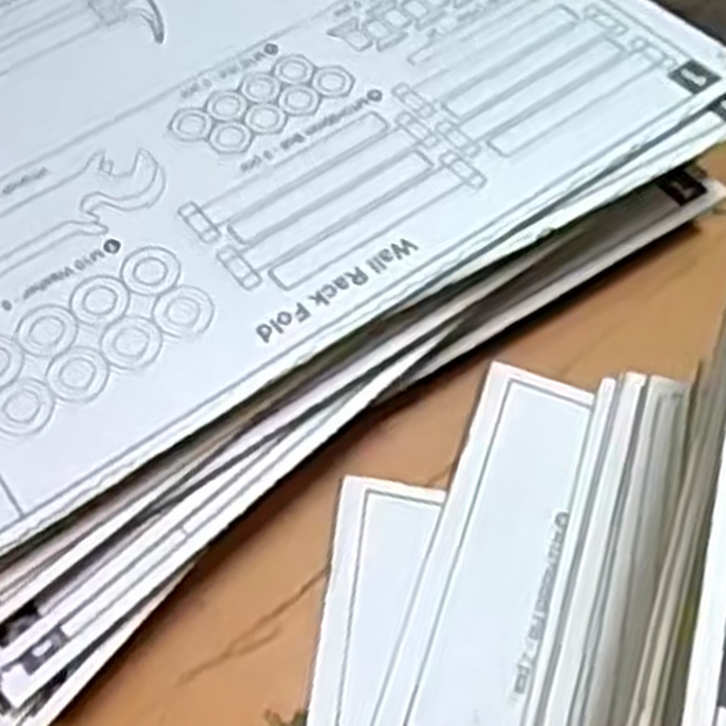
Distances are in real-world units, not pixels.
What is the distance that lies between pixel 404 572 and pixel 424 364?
72 mm

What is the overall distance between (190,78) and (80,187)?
67mm

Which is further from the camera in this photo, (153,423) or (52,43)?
(52,43)

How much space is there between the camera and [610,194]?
0.404m

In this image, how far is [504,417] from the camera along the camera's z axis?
0.421 m

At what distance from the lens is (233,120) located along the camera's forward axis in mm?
404

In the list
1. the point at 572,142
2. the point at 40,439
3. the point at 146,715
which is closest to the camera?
the point at 40,439

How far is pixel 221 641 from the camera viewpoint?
38.1 centimetres

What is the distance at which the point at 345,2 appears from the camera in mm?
442

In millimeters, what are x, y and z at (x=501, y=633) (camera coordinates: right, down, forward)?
(42, 86, 384)

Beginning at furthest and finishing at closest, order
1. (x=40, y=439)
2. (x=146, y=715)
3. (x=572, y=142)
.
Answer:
(x=572, y=142) > (x=146, y=715) > (x=40, y=439)

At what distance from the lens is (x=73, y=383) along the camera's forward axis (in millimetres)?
340

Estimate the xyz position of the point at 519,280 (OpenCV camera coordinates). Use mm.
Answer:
(56, -32, 418)

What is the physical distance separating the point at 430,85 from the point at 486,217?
65mm

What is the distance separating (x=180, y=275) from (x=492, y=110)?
0.137 metres

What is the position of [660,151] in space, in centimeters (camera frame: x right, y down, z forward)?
(10.7, -7.8, 41.4)

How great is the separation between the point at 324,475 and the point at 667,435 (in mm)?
119

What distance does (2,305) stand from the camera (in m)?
0.355

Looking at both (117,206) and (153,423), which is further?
(117,206)

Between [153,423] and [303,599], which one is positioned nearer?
[153,423]

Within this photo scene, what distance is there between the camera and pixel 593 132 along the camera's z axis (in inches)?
16.13

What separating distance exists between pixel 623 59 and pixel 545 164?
0.065 m

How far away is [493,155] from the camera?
40.2 cm
